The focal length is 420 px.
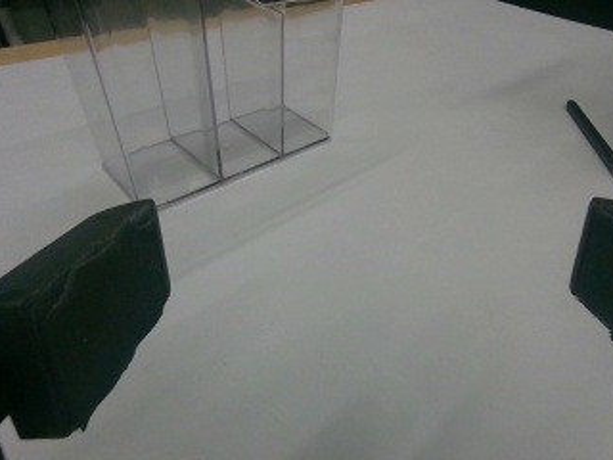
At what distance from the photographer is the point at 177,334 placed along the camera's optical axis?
0.515 feet

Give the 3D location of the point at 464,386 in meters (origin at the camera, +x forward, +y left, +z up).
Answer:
(0.142, -0.056, -0.055)

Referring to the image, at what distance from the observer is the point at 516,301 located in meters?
0.171

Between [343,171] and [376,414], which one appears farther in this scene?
[343,171]

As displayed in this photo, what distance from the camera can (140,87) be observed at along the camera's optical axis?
0.173 meters

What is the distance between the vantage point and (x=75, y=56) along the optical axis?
0.180 m

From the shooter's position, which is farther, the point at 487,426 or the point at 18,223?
the point at 18,223

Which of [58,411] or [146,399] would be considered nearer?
[58,411]

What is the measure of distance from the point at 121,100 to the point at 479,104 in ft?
0.867

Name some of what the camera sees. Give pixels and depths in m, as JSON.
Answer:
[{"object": "brush", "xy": [606, 152], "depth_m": 0.263}]

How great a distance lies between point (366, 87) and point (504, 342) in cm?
24.3

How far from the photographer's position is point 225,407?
0.136 metres

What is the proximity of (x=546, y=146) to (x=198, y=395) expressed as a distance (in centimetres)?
26.8

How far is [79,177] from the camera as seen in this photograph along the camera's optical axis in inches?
9.07

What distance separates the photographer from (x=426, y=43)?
0.427 metres

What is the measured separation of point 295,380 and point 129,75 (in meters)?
0.132

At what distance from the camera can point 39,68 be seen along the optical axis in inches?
13.20

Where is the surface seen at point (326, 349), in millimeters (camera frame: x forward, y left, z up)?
(153, -8, -44)
